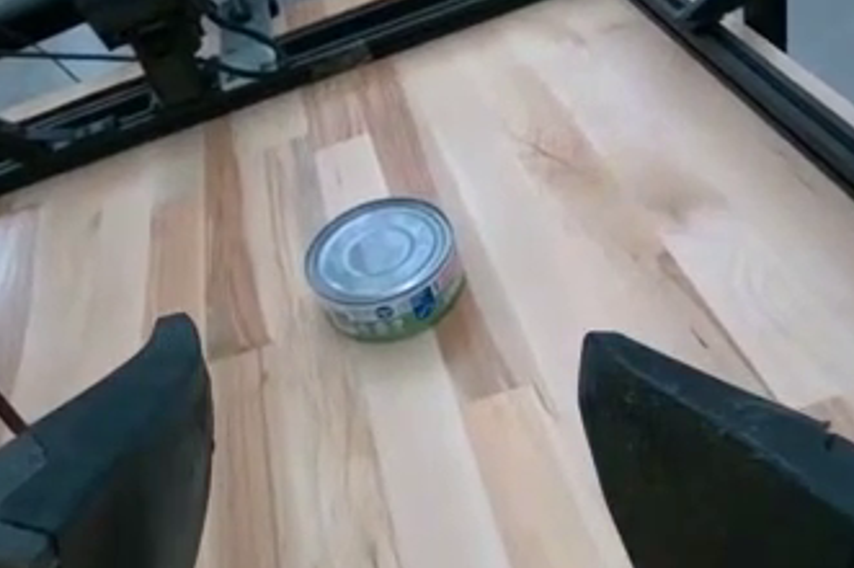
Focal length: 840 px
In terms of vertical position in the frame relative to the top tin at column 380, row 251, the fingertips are further down.
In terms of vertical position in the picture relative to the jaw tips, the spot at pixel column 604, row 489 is further down.
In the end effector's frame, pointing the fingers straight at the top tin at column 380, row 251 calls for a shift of 1.9 cm right and 12.4 cm down.
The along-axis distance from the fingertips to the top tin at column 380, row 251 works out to 33.6 cm.
